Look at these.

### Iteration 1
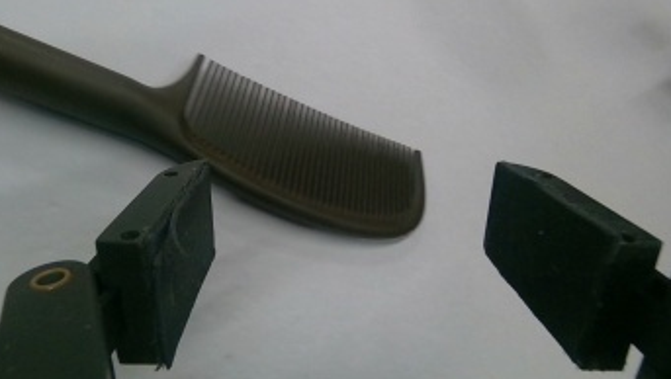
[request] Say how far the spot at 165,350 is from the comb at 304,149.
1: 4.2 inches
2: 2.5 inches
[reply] 1: 4.2 inches
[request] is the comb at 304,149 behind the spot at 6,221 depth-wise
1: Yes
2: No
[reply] 1: Yes
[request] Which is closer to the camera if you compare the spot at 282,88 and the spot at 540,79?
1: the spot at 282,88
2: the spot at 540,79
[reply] 1: the spot at 282,88
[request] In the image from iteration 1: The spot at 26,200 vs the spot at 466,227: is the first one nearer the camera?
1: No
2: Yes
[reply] 2: Yes

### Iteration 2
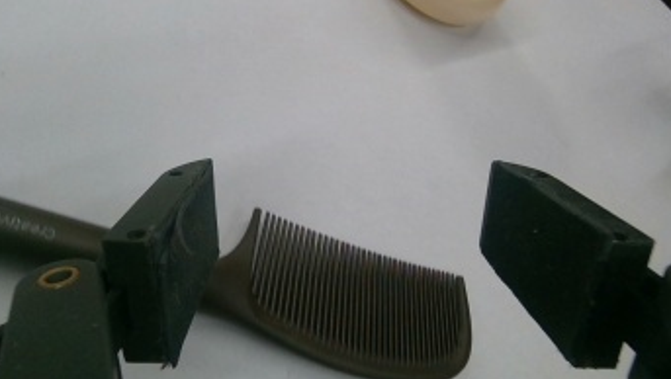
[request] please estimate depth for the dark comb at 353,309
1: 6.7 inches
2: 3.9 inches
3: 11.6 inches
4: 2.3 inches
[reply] 1: 6.7 inches
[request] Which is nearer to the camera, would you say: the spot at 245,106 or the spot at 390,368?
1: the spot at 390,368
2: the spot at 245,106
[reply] 1: the spot at 390,368
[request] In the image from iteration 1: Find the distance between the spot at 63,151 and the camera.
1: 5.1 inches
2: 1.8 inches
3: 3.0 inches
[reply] 1: 5.1 inches

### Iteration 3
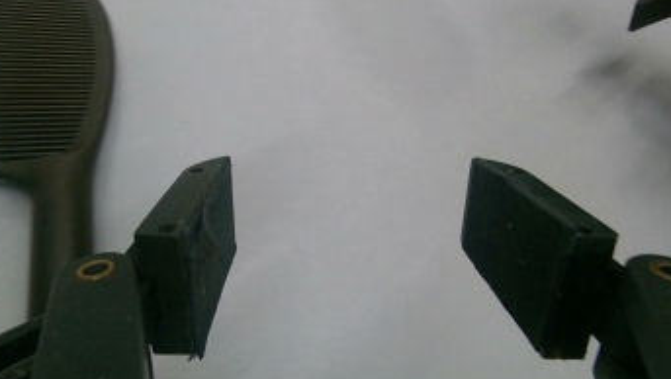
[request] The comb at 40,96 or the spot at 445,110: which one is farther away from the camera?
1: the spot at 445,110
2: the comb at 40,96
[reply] 1: the spot at 445,110

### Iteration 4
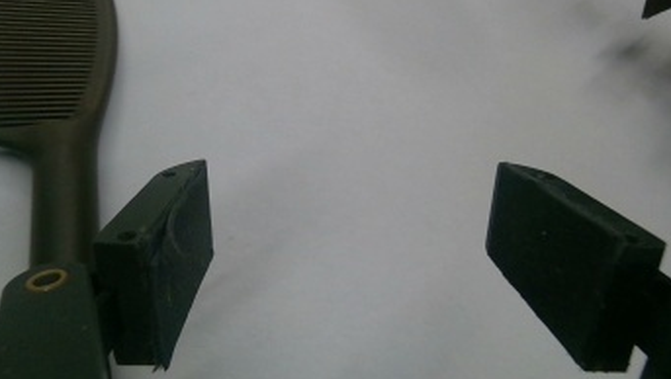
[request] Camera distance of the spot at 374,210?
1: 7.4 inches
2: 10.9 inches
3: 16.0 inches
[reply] 1: 7.4 inches

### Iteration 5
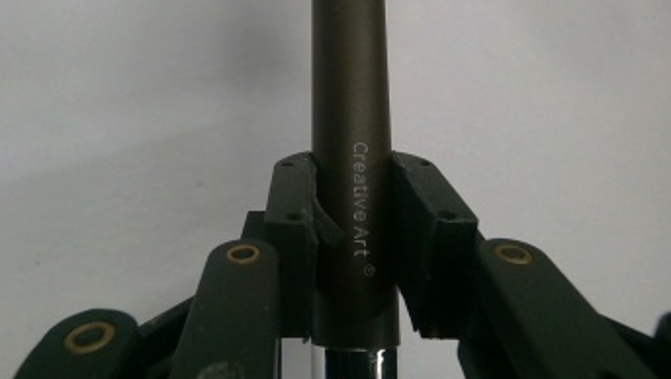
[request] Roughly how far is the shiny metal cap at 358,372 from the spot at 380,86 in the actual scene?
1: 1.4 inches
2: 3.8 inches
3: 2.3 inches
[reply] 3: 2.3 inches
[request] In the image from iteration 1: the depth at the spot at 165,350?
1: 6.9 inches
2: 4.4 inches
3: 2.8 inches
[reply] 3: 2.8 inches
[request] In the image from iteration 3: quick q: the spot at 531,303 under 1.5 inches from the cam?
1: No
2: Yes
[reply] 1: No
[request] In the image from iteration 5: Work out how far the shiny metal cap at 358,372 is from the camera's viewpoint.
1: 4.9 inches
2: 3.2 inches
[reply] 2: 3.2 inches
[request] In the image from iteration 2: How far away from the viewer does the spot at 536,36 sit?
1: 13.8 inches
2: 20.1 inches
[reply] 1: 13.8 inches
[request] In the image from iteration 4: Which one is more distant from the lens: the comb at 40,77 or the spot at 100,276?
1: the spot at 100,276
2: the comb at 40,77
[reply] 2: the comb at 40,77
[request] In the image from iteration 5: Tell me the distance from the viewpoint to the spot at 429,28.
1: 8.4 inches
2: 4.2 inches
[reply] 1: 8.4 inches
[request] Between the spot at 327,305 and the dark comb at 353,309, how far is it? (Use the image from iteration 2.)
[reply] 0.5 inches
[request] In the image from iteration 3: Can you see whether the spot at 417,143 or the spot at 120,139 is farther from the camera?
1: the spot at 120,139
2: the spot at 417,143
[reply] 2: the spot at 417,143
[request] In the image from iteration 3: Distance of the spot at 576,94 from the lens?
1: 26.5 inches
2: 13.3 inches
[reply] 2: 13.3 inches
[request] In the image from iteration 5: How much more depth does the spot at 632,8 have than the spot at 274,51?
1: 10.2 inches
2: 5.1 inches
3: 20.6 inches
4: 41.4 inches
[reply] 2: 5.1 inches
